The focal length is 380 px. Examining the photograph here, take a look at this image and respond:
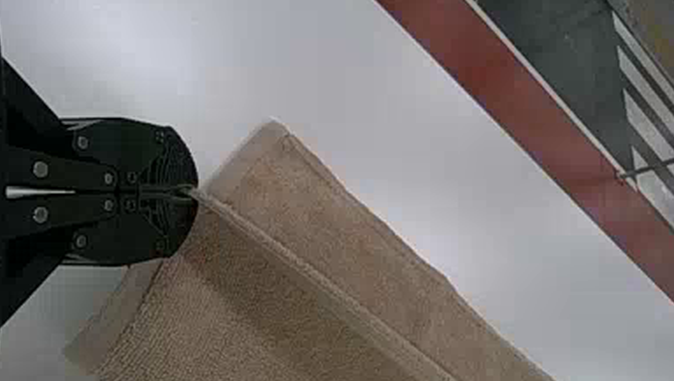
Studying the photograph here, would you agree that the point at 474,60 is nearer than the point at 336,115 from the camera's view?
No

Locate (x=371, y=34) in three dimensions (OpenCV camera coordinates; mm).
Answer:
(37, -170, 413)

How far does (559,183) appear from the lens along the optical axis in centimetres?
246.1

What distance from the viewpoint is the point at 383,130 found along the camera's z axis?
0.38 meters

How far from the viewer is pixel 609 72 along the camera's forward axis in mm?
4147

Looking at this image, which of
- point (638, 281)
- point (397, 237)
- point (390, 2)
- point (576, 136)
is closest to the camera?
point (397, 237)

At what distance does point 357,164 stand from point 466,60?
2247 mm

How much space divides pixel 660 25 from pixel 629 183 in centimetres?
561.0

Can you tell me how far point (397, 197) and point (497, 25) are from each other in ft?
9.79

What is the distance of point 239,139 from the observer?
28.5 centimetres

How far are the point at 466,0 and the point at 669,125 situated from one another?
3902 mm

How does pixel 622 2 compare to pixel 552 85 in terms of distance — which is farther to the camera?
pixel 622 2

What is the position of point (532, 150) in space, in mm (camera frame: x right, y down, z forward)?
(1224, -254, 2414)

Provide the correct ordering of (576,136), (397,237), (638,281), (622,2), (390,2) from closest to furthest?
(397,237) < (638,281) < (390,2) < (576,136) < (622,2)

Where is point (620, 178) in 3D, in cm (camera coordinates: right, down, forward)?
(225.1, -9.8, 307.0)

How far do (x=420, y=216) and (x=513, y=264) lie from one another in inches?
5.58

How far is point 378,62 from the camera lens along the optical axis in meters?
0.41

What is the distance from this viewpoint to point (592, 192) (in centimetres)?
271.3

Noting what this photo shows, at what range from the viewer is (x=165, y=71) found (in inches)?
10.52

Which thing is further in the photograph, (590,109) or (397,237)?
(590,109)

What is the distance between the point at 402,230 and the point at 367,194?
0.158 ft

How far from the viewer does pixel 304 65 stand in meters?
0.35

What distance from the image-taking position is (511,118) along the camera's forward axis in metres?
2.40
